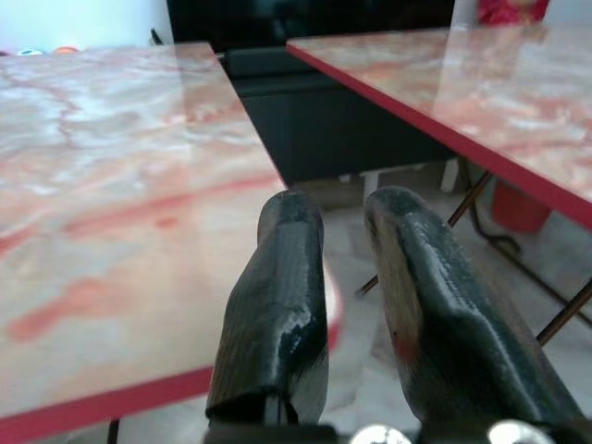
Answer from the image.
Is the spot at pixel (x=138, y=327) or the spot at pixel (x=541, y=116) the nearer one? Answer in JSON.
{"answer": "spot at pixel (x=138, y=327)"}
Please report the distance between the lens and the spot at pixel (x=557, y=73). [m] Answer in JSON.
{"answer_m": 0.533}
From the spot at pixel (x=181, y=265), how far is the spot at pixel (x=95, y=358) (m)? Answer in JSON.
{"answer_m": 0.054}
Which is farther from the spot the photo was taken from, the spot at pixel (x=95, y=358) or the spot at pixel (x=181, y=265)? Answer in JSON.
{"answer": "spot at pixel (x=181, y=265)"}
